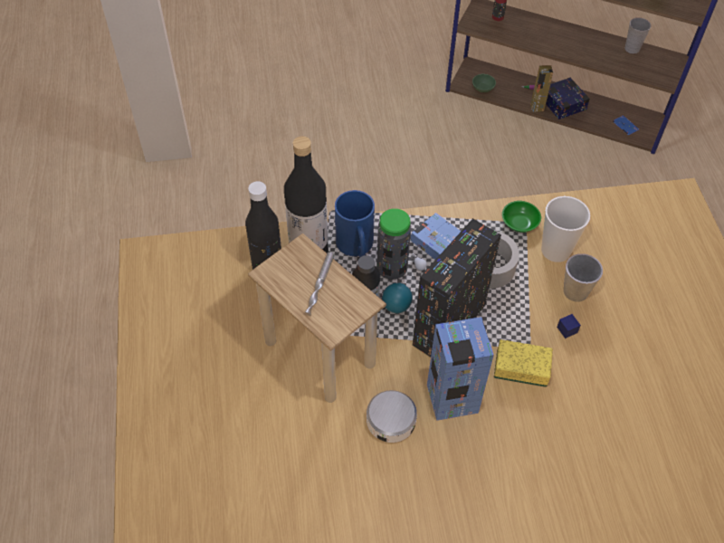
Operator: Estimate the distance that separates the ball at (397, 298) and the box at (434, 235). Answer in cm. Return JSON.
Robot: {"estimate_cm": 18}
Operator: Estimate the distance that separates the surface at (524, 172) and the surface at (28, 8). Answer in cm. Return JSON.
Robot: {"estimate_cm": 213}
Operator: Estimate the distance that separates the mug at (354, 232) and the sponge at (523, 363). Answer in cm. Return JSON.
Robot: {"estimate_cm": 39}
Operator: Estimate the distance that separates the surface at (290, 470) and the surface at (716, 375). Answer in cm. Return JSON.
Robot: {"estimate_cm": 77}
